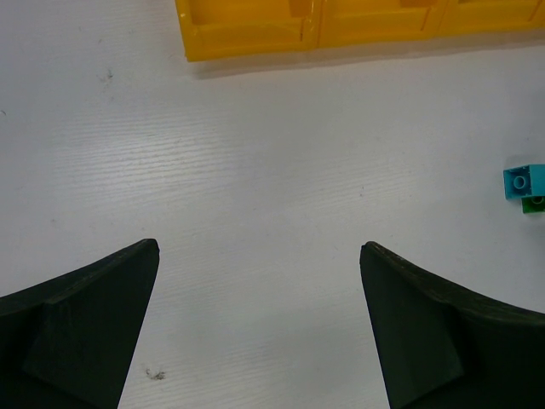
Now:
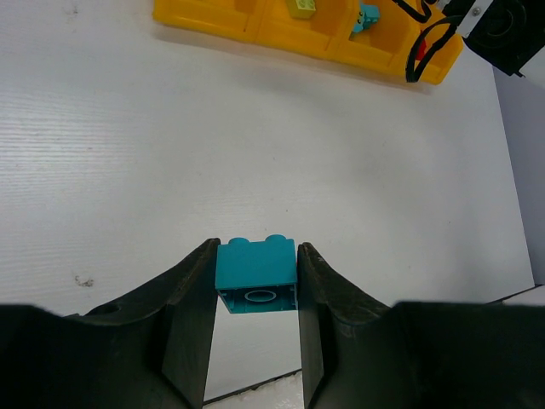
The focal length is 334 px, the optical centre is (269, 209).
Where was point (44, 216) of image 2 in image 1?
hidden
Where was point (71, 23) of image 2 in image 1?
[108, 90]
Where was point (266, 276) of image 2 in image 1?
moved
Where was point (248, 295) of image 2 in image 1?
moved
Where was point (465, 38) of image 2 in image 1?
moved
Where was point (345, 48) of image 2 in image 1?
[454, 17]
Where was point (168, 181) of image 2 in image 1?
[231, 250]
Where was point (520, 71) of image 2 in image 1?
moved
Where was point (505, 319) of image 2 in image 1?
on the gripper
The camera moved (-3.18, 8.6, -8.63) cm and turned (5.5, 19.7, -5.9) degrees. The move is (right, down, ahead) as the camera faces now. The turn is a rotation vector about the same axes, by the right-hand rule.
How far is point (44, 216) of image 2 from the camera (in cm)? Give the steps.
Match in image 1: hidden, so can't triangulate
Depth by eye ≈ 30.0 cm
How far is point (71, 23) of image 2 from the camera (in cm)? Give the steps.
Match in image 1: (108, 90)
Lens distortion: small
Without the rotation = (108, 90) rotated by (-5.5, -19.7, 5.9) degrees = (-43, 73)
Shift in x = -43 − 71 = -114 px
Pixels from centre = -43 − 269 = -312 px
Depth = (focal length × move right − pixels from centre × move ahead) / shift = (334 × (-3.18) − (-312) × (-8.63)) / (-114) = (-1062.12 − 2692.56) / (-114) = -3754.68 / (-114) = 32.9 cm
